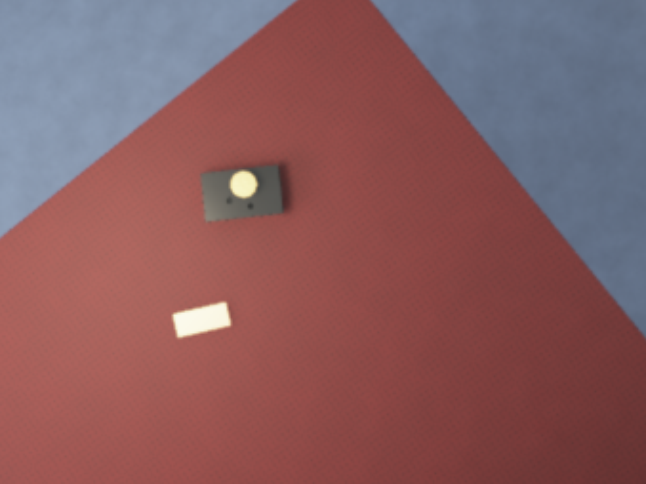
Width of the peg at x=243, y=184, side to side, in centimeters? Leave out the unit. 3.2
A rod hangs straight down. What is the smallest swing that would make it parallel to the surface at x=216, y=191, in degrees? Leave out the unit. 89
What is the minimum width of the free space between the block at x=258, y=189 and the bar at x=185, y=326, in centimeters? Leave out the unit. 10.8
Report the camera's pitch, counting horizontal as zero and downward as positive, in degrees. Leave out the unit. 87
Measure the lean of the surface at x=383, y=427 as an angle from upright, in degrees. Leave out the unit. 90
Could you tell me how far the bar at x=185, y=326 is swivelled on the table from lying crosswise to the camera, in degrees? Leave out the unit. 13
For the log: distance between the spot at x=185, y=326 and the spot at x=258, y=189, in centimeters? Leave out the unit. 20.4
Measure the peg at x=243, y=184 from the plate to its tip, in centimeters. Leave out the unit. 1.5
